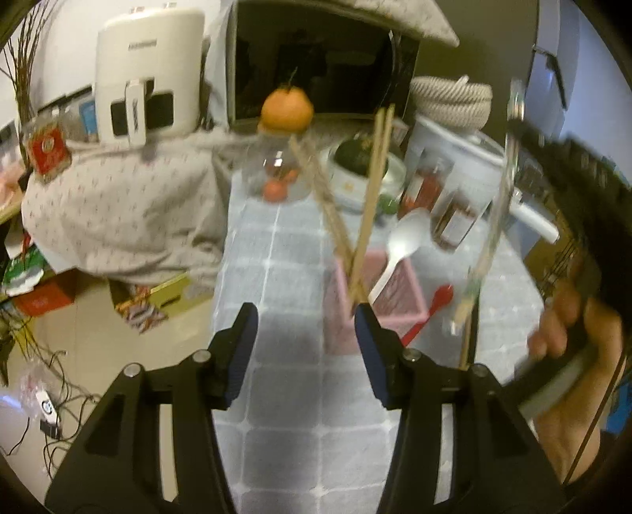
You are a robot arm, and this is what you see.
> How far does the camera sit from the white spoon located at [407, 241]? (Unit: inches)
8.4 in.
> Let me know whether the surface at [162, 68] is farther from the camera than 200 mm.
Yes.
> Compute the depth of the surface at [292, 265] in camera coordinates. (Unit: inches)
12.8 in.
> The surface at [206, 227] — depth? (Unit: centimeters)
48.4 cm.
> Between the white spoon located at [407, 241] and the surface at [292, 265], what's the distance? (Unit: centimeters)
16.0 cm.
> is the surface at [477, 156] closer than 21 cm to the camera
No.
